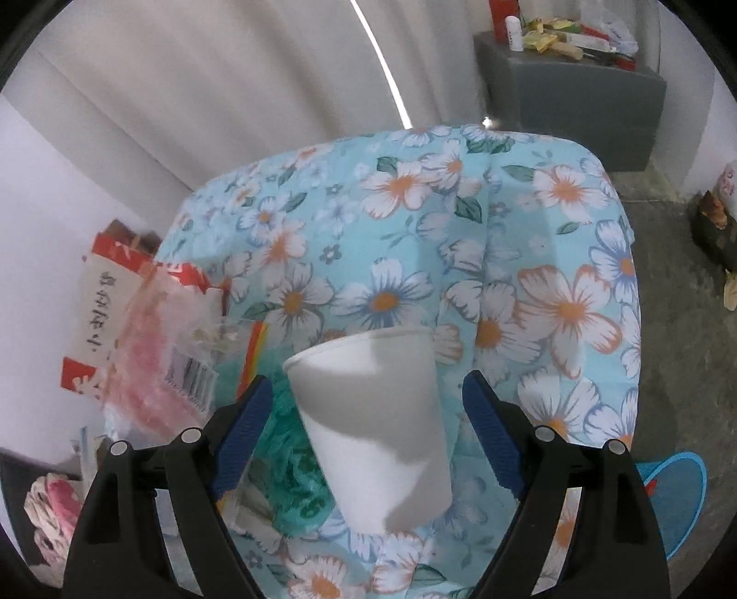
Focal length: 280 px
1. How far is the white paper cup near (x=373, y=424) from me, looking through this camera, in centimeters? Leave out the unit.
9.6
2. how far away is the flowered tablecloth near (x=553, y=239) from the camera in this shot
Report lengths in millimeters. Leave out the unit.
164
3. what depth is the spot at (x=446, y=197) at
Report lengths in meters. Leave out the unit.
0.199
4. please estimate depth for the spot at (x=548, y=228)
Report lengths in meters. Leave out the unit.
0.168
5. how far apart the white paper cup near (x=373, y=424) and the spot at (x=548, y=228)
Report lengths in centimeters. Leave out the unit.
17.7
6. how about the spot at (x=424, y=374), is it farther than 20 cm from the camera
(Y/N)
N
